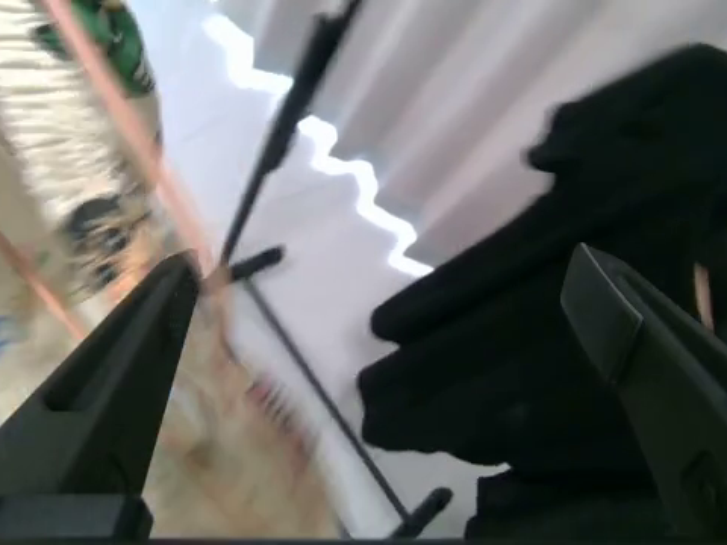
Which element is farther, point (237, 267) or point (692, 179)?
point (237, 267)

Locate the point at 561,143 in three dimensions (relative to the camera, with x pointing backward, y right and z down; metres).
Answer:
(-0.609, 0.243, -0.160)

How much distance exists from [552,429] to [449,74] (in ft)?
2.766

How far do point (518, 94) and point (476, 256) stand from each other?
473 mm

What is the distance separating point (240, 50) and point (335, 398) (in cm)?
106.9

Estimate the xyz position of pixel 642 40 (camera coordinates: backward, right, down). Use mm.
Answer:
(-785, 444, -370)

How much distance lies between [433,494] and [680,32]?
1.010m

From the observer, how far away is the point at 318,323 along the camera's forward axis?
1238 millimetres

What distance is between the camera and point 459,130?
1114 millimetres

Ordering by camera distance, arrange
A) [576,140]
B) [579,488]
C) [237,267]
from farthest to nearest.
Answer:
[237,267], [576,140], [579,488]

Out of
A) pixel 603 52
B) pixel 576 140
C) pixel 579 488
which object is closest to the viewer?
pixel 579 488

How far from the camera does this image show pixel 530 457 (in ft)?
1.550

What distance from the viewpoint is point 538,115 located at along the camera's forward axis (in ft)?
3.164

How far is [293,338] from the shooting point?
1.198 metres

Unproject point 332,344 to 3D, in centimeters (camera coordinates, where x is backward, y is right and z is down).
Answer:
(-122.8, -7.9, 17.9)

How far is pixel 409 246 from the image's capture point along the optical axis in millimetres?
1393

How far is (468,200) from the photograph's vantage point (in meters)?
1.181

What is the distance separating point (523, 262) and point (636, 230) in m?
0.144

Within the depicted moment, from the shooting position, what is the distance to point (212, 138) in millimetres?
1323

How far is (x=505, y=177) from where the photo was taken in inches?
42.47

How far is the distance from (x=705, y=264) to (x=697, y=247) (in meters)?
0.018

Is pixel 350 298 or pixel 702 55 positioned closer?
pixel 702 55

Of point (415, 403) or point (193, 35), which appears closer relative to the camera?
point (415, 403)
